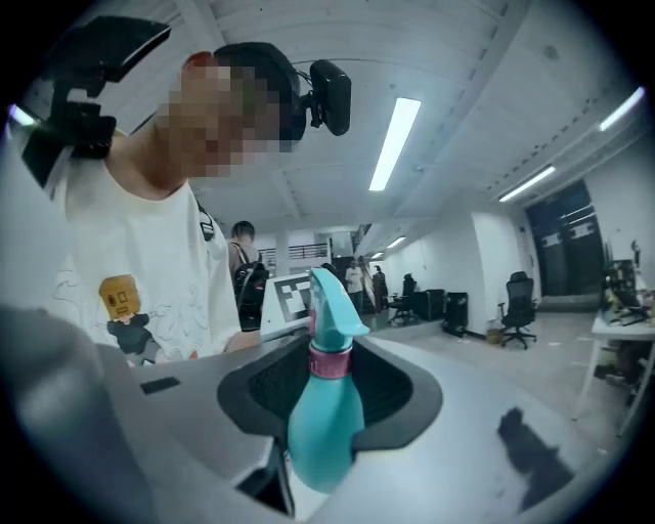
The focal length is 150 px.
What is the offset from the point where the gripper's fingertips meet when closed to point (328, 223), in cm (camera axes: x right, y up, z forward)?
(-6.0, 97.2, 333.1)

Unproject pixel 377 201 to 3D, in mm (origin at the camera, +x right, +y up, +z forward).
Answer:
(933, 1277, 2934)

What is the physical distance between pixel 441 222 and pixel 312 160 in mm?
3252

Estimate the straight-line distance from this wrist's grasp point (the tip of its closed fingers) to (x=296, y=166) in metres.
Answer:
2.367

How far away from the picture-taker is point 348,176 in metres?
2.237

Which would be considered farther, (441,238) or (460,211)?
(441,238)

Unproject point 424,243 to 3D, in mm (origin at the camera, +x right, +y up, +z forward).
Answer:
(2652, 601, 3999)

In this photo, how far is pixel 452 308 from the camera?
112.54 inches

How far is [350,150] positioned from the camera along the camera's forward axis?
173.9cm

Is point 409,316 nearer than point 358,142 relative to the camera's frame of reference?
No

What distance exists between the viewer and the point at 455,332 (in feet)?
8.560

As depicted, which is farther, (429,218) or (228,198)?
(429,218)

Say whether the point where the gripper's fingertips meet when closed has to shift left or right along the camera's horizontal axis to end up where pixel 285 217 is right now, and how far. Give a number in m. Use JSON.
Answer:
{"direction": "left", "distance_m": 1.042}

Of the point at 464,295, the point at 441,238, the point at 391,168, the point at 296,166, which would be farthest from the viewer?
the point at 441,238

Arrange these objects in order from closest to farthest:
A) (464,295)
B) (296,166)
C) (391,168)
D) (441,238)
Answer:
(391,168) → (296,166) → (464,295) → (441,238)

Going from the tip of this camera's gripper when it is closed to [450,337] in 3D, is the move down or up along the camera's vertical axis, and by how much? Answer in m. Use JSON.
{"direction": "down", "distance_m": 1.485}

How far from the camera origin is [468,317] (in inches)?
97.10

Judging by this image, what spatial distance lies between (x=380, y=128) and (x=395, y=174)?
92.7 centimetres

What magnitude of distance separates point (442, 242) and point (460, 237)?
0.558m

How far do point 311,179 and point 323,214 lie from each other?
1.205 metres

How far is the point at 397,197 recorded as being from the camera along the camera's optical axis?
276.5cm

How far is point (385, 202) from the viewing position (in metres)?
2.975

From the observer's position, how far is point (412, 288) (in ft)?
13.189

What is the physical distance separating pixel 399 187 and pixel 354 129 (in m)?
1.481

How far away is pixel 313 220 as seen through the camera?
343.9 cm

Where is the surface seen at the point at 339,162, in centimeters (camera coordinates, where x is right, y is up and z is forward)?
(11.5, 142.4, 193.0)

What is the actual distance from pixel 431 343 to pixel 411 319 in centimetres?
106.5
